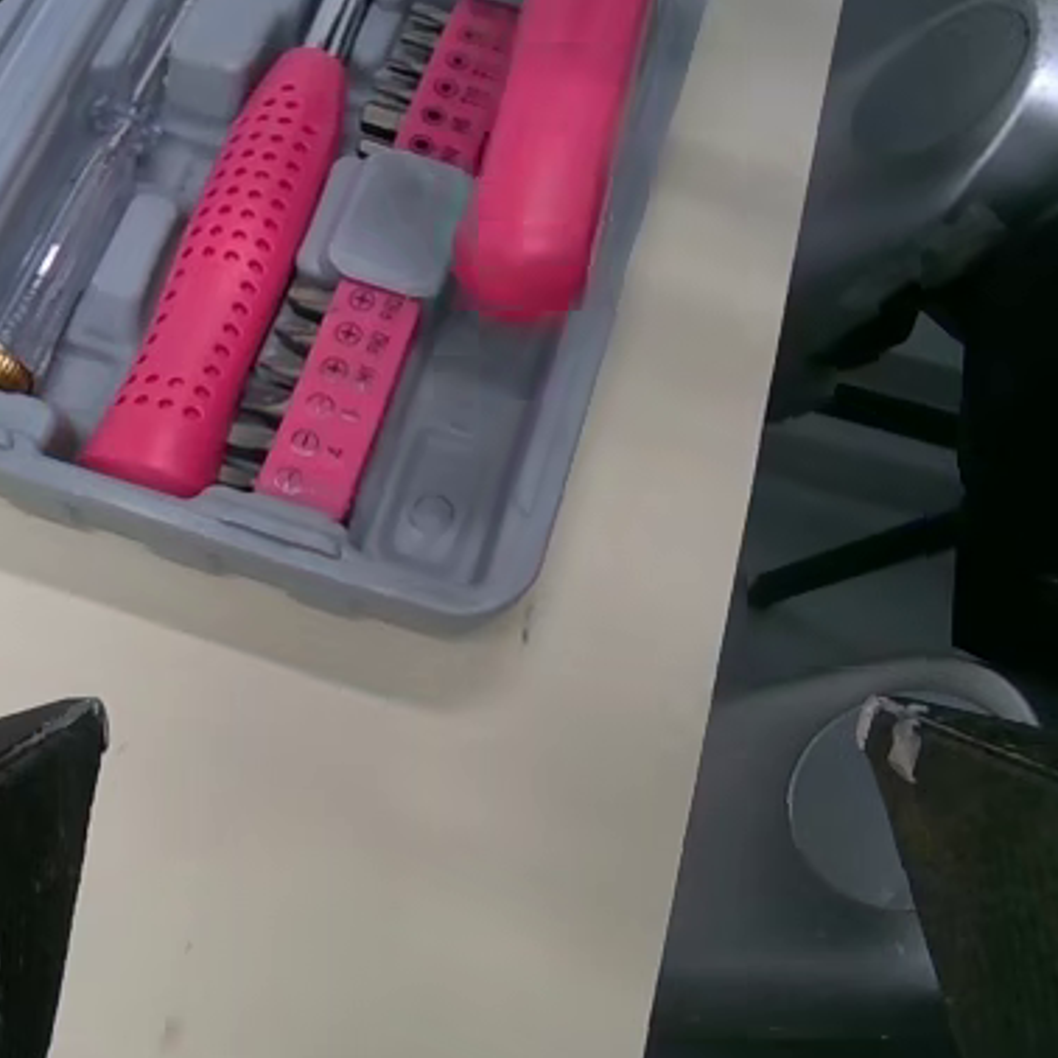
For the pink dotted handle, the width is 2.1 centimeters.
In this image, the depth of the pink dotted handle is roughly 19.7 centimeters.
